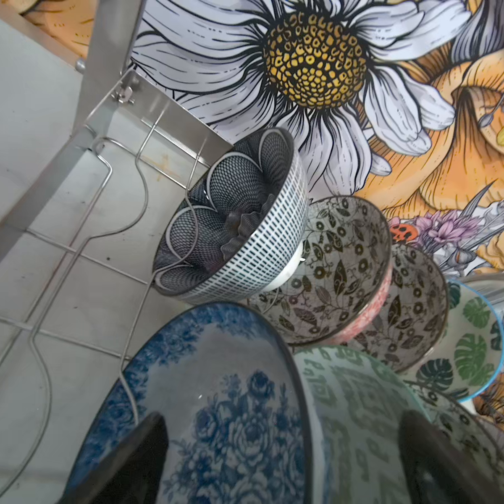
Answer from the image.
- What's the horizontal offset of the black-floral bowl at <332, 271> from the tool tip in this view?
(A) right: 47 millimeters (B) left: 47 millimeters
- A
- Distance of the green-leaf bowl at <473, 344> from the lens?
(A) 280 millimeters (B) 503 millimeters
- A
- Please report the left/right offset of the netted black-and-white bowl at <237, 218> from the gripper.
(A) left: 31 millimeters (B) right: 31 millimeters
- A
- distance from camera to the black-floral bowl at <332, 271>?
(A) 37 millimeters (B) 69 millimeters (C) 251 millimeters (D) 132 millimeters
- C
- to reach the green-leaf bowl at <473, 344> do the jaws go right?
(A) No (B) Yes
- B
